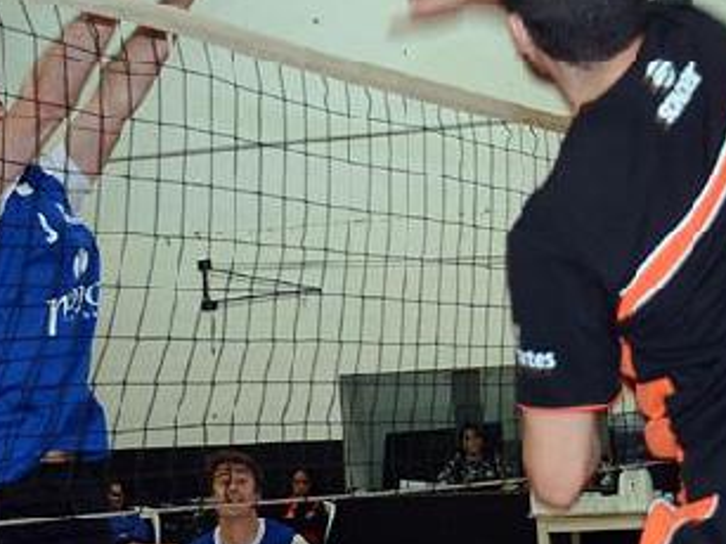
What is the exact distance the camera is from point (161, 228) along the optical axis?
16.2m

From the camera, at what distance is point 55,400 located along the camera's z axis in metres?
4.11

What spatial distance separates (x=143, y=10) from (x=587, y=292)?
6.21 ft

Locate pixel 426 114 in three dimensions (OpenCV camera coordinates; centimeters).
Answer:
(53, -129, 1505)

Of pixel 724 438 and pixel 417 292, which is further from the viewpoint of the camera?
pixel 417 292

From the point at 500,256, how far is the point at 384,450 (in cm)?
187

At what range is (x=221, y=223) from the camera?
15957 mm

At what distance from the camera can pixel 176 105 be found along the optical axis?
637 inches

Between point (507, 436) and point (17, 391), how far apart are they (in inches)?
408

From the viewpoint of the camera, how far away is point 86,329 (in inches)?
163

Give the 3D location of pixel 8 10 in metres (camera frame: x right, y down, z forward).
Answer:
(-2.88, -2.12, 15.21)

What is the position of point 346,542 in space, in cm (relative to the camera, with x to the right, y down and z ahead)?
(-14, 222, 1492)

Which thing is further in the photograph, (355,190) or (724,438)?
(355,190)

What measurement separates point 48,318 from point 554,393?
1.97 meters

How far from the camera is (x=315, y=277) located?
15.5 metres

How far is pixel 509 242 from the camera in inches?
97.8

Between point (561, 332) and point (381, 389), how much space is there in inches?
495

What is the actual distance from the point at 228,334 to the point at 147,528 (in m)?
2.53

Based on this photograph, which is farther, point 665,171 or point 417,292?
point 417,292

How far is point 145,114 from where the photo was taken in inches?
586

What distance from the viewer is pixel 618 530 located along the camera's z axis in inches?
552
